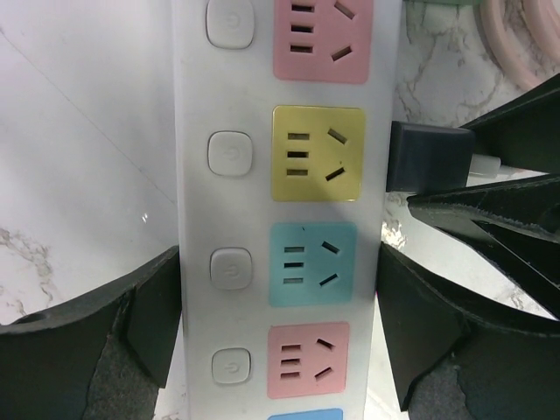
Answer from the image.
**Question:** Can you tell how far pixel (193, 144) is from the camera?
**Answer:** Depth: 0.115 meters.

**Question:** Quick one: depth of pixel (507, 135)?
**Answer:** Pixel (507, 135) sits about 0.131 meters away.

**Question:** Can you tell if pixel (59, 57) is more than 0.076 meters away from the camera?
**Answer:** Yep.

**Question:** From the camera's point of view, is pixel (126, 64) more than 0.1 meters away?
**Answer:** Yep.

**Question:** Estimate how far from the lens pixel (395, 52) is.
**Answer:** Looks like 0.120 meters.

